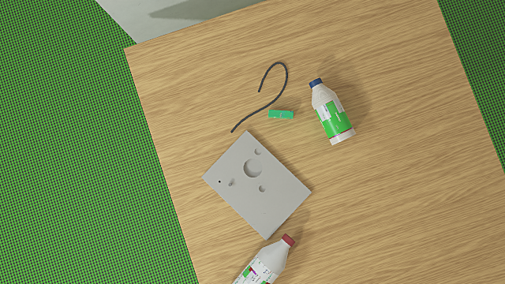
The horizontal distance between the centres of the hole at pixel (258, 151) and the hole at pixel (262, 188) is 0.086 m.
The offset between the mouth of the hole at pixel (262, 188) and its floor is 0.006 m.
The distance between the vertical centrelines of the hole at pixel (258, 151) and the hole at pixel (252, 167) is 0.040 m.
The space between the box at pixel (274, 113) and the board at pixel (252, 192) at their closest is 0.056 m.
